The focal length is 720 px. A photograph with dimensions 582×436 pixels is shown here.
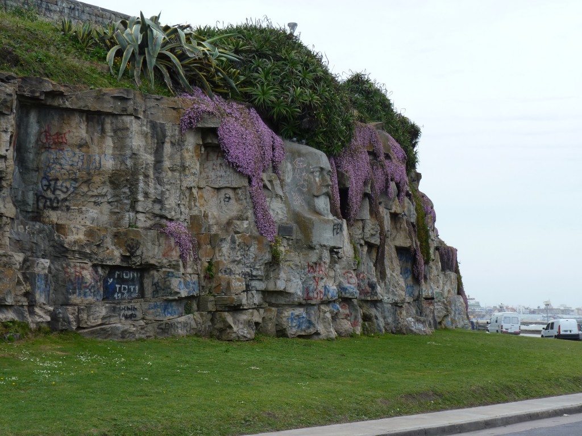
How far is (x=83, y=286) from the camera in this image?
62.3 ft

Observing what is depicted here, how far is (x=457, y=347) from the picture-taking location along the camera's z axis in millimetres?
26094

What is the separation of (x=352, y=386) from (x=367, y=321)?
13.8 metres

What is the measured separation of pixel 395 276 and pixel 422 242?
17.9 feet

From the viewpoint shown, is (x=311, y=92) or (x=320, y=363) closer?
(x=320, y=363)

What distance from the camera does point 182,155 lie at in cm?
2184

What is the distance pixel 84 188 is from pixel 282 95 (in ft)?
27.9

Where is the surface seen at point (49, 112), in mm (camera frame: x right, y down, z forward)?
(-6624, -2888, 19672)

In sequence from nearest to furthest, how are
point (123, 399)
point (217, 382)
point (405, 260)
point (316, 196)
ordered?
point (123, 399) → point (217, 382) → point (316, 196) → point (405, 260)

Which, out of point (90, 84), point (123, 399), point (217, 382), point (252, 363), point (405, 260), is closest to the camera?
point (123, 399)

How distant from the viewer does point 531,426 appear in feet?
45.1

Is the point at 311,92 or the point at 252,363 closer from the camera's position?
the point at 252,363

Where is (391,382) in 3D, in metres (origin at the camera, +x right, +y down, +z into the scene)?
(2.26, 3.68, 16.08)

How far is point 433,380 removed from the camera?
1688 centimetres

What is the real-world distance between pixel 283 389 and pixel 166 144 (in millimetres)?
9724

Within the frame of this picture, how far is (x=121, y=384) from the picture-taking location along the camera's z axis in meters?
13.6

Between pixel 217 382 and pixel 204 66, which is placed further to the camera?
pixel 204 66

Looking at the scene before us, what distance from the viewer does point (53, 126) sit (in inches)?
776

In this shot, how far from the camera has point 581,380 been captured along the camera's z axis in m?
19.7

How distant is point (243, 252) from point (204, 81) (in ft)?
18.9

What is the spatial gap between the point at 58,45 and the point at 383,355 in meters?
14.0

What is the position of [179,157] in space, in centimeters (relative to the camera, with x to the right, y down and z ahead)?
(-337, -184, 2180)

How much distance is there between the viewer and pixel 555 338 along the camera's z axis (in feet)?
134
